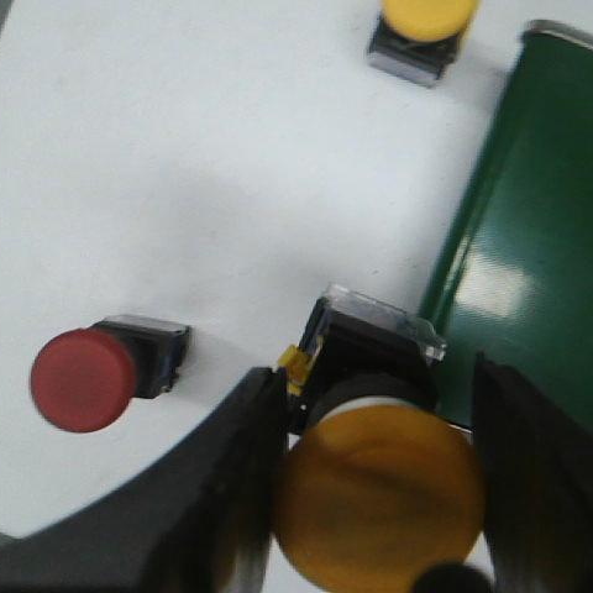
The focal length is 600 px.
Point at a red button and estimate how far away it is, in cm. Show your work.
Position in the image: (84, 373)
Opposite edges: (31, 380), (136, 380)
Size in the image = 136 − 31 = 105 px
Real size ≈ 3.8 cm
Depth = focal length × real size ÷ size in the image = 600 × 3.8 ÷ 105 = 21.7 cm
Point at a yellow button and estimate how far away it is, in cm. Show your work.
Position in the image: (428, 21)
Opposite edges: (386, 21), (470, 21)
Size in the image = 470 − 386 = 84 px
Real size ≈ 3.1 cm
Depth = focal length × real size ÷ size in the image = 600 × 3.1 ÷ 84 = 22.1 cm
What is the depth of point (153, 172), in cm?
30.0
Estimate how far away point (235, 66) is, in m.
0.30
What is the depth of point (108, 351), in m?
0.23
